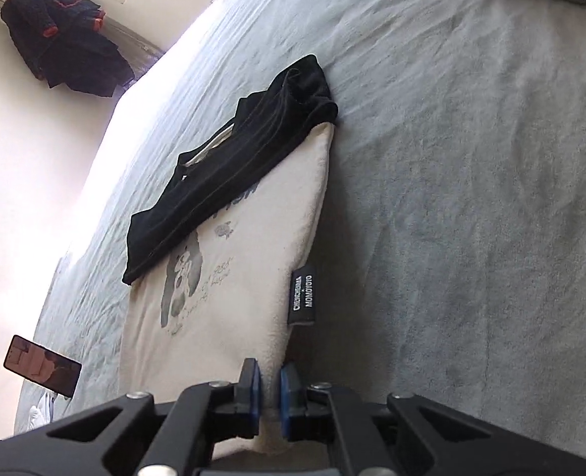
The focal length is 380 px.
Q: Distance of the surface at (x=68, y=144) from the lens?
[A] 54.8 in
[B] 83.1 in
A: B
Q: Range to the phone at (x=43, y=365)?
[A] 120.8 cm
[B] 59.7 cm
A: B
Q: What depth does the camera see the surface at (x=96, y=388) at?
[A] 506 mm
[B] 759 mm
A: A
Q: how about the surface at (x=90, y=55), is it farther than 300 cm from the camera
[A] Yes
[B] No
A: B
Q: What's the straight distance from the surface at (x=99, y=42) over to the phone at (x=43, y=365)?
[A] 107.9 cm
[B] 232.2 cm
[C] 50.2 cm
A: B
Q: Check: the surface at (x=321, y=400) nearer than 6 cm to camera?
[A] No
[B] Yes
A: A
